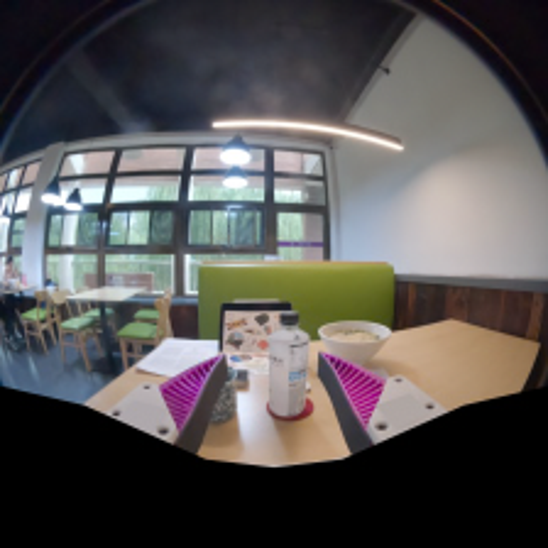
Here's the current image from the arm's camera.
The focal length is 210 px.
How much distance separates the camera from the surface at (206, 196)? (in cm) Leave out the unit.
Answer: 298
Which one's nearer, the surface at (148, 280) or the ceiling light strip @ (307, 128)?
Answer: ceiling light strip @ (307, 128)
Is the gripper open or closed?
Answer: The gripper is open, with its two fingers held apart.
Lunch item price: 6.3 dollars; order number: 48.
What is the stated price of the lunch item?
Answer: The stated price of the lunch item is 6.3 dollars.
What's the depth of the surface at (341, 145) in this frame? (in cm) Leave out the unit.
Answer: 274
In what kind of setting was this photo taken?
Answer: The photo was taken in an indoor seating area that resembles a café or canteen, with tables and chairs by large windows.
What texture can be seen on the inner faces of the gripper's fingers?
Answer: The inner faces of the fingers have a ribbed texture of parallel magenta ridges.
